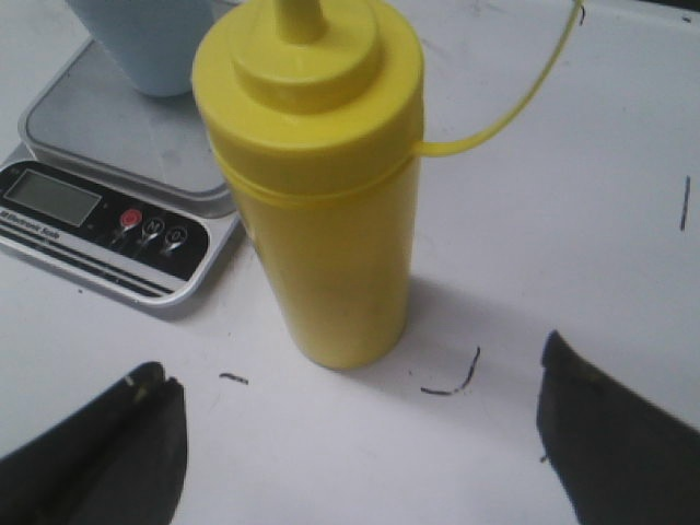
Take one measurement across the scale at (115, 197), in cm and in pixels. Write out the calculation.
True size ≈ 11.4 cm
Edge pixels: (71, 278), (170, 97)
Size in pixels = √((170 − 71)² + (278 − 97)²) = 206 px
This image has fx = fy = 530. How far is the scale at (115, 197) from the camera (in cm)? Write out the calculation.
Depth = focal length × true size / size in pixels = 530 × 11.4 / 206 = 29.3 cm
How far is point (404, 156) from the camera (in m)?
0.143
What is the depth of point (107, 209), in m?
0.292
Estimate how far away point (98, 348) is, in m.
0.272
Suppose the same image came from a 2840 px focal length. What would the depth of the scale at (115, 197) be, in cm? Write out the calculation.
Depth = focal length × true size / size in pixels = 2840 × 11.4 / 206 = 157.2 cm
